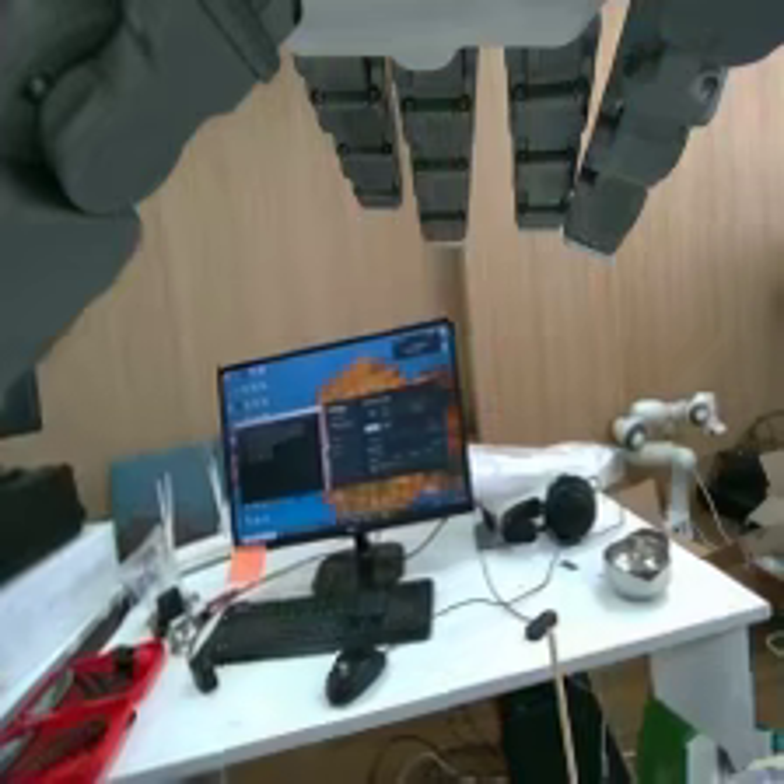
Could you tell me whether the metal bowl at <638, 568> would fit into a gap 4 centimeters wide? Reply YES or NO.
NO
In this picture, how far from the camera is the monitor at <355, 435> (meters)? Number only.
1.077
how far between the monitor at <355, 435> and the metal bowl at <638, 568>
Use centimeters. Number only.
59.0
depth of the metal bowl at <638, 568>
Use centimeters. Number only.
80.7
